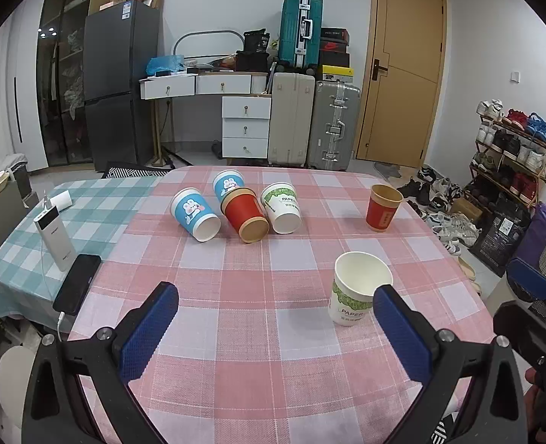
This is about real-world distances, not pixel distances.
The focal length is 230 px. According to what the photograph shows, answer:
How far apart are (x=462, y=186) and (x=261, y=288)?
8.342ft

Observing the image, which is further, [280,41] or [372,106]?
[372,106]

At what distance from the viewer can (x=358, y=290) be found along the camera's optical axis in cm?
28.8

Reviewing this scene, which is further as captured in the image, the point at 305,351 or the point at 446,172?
the point at 446,172

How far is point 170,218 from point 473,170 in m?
2.181

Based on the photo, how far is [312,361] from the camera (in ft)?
0.795

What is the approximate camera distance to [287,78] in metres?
1.402

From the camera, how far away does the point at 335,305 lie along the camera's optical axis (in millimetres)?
275

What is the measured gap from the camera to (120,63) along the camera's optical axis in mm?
1154

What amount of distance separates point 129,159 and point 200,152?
0.698m

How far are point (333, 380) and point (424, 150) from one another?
292.0cm

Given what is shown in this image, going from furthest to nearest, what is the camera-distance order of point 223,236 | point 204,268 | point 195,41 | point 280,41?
point 195,41 > point 280,41 > point 223,236 > point 204,268

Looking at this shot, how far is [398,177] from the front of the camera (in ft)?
6.805

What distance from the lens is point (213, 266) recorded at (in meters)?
0.361

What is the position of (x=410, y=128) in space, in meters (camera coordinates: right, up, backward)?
(1.543, 1.043, -2.143)

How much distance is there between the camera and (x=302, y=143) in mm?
1696

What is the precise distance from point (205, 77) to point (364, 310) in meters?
1.675

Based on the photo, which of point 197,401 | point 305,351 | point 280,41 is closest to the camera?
point 197,401

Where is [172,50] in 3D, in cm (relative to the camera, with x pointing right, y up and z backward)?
(-89.2, 150.2, -149.6)

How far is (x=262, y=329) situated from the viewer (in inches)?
10.93

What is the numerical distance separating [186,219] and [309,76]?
150.7cm

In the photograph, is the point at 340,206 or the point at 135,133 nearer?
the point at 340,206

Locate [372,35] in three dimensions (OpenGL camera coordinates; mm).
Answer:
(963, 1812, -1565)
